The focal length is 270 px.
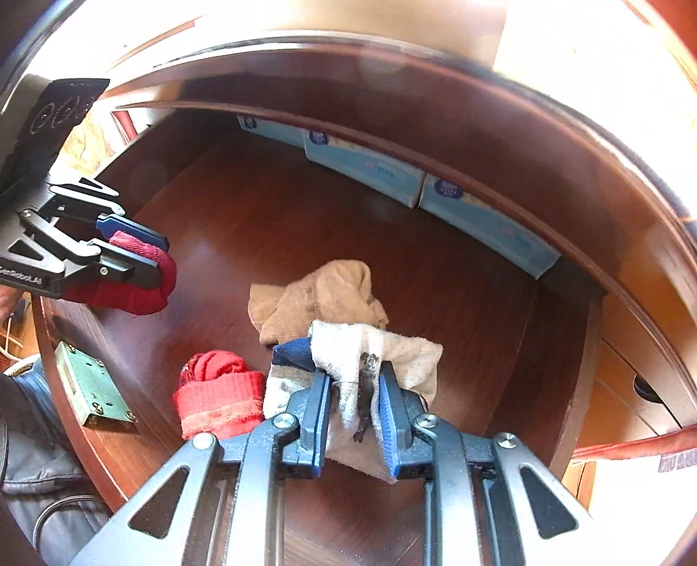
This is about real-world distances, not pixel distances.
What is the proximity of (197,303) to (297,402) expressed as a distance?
6.10 inches

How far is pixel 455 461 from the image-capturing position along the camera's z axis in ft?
0.19

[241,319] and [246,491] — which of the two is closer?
[246,491]

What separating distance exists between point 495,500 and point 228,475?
0.08 m

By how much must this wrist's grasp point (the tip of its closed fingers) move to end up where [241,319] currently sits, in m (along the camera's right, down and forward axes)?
(-0.087, -0.022, 0.063)

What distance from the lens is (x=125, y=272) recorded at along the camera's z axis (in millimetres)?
125

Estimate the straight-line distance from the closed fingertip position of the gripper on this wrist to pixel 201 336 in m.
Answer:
0.13

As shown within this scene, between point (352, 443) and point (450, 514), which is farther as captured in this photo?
point (352, 443)

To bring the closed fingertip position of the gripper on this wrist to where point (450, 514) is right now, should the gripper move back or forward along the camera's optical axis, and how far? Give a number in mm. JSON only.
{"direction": "back", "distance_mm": 85}

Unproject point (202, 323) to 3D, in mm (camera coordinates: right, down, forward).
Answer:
(-121, 19, 191)

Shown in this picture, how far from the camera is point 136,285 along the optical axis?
0.443ft

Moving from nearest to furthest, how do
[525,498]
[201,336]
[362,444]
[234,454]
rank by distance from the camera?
1. [525,498]
2. [234,454]
3. [362,444]
4. [201,336]

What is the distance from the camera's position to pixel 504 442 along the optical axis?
0.207 ft

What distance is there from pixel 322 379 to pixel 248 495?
2.43 inches

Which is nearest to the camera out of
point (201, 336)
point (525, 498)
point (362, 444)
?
point (525, 498)

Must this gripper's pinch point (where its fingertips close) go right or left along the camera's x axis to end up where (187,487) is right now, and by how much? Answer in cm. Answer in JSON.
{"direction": "left", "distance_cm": 4.4}

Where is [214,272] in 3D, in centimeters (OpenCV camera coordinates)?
(-12.1, -2.4, 21.0)

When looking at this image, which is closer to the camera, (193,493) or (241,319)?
(193,493)

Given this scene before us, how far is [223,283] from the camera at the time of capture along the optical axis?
0.674ft

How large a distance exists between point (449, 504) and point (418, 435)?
29 mm

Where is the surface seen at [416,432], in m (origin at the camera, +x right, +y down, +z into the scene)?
(0.020, 0.042, 0.076)

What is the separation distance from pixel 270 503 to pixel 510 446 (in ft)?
0.22

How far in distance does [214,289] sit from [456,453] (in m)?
0.21

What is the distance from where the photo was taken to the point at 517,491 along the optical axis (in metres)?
0.04

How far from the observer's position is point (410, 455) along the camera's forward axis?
0.07 m

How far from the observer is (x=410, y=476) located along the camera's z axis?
6.6 cm

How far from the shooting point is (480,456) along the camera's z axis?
63 millimetres
